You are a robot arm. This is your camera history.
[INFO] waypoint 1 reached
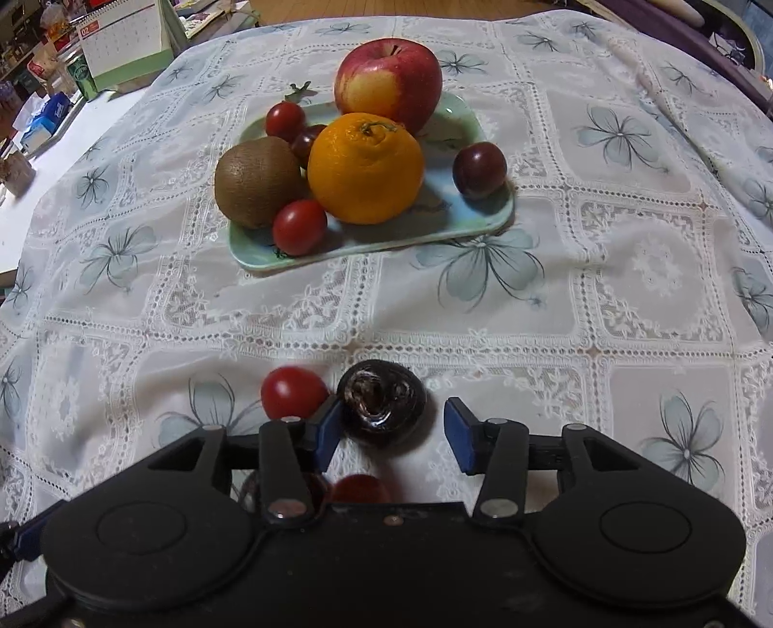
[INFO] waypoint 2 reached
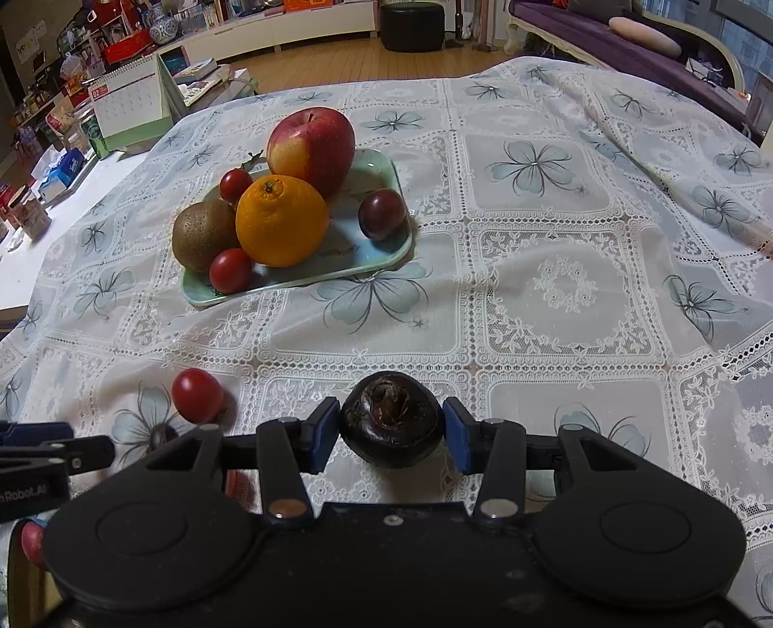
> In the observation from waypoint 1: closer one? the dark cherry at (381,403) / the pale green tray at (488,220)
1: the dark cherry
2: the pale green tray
1
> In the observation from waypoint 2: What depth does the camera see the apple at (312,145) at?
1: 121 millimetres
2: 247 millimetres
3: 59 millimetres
2
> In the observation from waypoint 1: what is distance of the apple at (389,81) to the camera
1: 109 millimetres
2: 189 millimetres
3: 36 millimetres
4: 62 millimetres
2
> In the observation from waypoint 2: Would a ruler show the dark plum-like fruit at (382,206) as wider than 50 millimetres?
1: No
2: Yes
1
